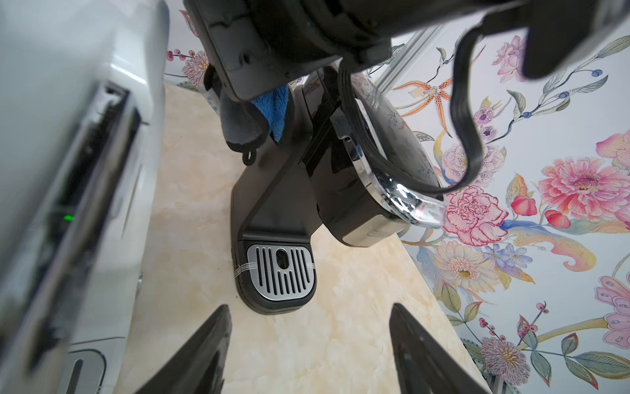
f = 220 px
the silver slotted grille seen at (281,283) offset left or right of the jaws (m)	left 0.04
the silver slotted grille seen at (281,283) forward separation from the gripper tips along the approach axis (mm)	138
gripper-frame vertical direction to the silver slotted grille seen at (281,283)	down
